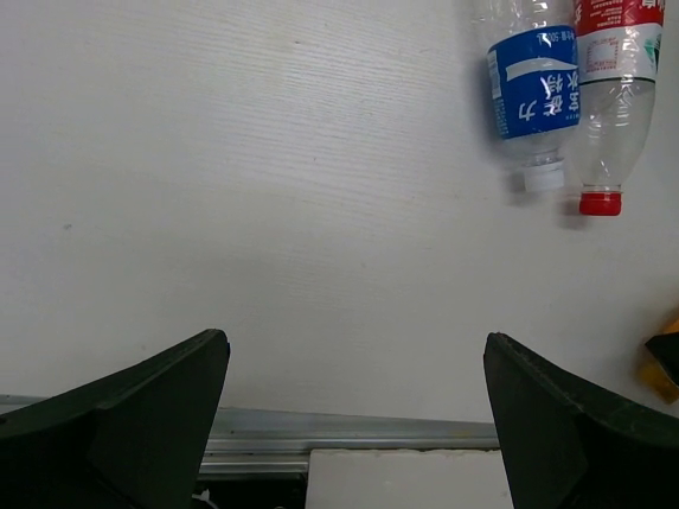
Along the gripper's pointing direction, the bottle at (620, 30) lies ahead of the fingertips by 277 mm.
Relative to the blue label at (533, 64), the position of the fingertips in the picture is lower.
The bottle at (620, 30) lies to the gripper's right.
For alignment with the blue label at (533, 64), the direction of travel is right.
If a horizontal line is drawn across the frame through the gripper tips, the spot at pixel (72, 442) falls below it.
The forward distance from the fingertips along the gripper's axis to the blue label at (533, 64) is 247 mm.
